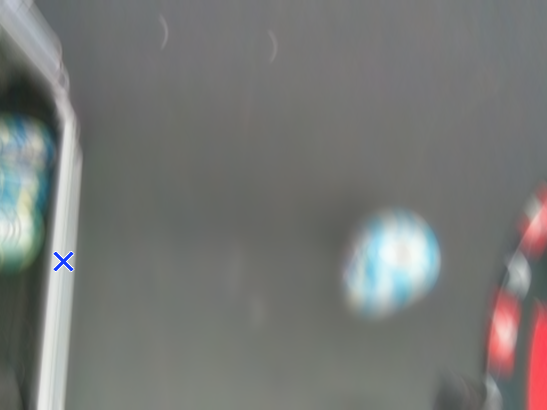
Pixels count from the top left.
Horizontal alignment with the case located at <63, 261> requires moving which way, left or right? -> left
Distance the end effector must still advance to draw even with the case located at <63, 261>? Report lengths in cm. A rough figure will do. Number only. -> 17
